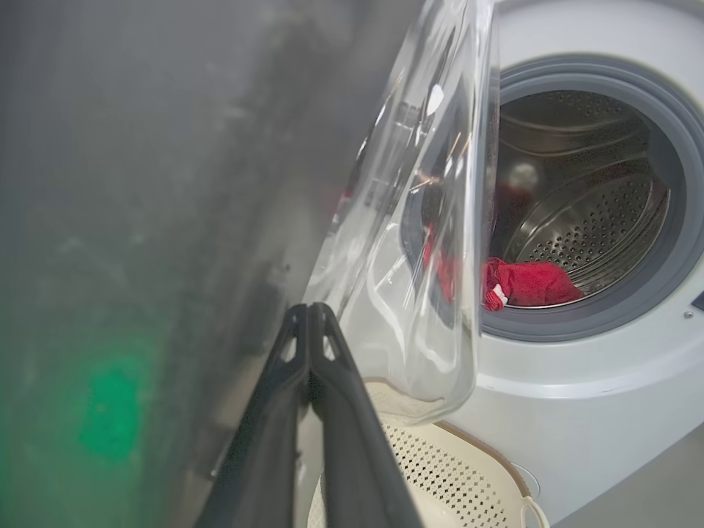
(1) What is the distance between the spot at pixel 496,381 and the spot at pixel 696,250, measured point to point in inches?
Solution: 10.8 inches
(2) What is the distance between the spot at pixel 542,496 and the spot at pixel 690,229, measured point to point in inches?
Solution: 16.7 inches
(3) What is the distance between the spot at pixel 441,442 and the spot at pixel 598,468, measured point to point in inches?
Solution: 8.1 inches
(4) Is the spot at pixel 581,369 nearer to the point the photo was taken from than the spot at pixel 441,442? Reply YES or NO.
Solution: YES
